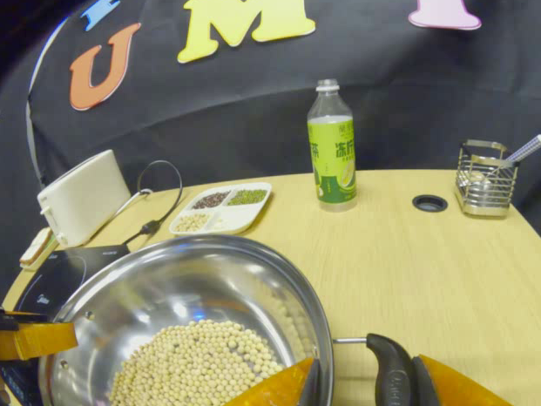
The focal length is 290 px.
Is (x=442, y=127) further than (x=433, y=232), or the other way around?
(x=442, y=127)

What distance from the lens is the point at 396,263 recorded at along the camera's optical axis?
0.908ft

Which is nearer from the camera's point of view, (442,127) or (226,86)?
(442,127)

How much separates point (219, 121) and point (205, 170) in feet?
0.504

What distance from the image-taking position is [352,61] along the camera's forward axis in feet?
1.800

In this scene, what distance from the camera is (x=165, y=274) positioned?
0.266 m

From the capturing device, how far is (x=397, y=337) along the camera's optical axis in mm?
188

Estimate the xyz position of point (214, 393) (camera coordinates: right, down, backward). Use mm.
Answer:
(-58, 160, -172)

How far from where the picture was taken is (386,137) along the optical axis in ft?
1.981

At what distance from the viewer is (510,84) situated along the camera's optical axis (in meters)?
0.434

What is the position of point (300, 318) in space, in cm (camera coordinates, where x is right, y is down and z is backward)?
(1.7, 8.9, -17.7)

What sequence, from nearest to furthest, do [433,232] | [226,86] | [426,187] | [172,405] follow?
[172,405], [433,232], [426,187], [226,86]

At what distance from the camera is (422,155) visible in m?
0.594

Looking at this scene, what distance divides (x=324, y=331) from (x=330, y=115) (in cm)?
31.0

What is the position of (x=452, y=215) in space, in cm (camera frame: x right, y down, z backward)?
(25.5, 1.2, -33.9)

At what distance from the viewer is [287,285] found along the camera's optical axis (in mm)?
196

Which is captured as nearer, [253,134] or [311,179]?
[311,179]

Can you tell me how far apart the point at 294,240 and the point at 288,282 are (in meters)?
0.175

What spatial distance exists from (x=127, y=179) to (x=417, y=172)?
2.705 ft

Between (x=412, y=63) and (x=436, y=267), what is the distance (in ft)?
1.741

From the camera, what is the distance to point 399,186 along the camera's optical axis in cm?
45.7

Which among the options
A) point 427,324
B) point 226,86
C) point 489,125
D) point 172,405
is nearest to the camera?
point 172,405

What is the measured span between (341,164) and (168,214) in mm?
358
